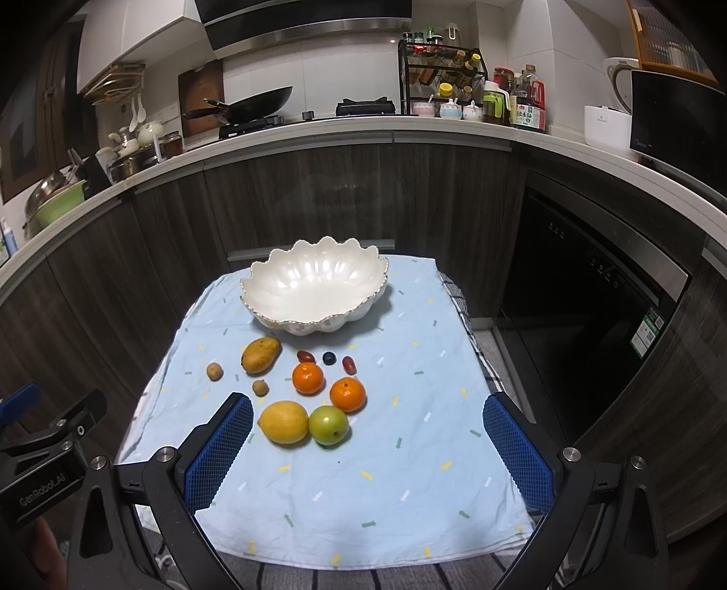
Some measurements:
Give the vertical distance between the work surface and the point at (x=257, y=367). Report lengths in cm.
It's 1.6 centimetres up.
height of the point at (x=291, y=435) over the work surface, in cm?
It's 3.0 centimetres up.
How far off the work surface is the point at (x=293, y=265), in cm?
Its height is 3.1 centimetres.
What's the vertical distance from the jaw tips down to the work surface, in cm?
The drop is 21.5 centimetres.
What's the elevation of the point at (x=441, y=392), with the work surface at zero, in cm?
It's 0.0 centimetres up.
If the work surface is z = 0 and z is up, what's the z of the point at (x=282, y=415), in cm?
Its height is 4.5 centimetres.
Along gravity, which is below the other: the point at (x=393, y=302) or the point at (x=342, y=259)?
The point at (x=393, y=302) is lower.
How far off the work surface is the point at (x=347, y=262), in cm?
It's 2.8 centimetres up.
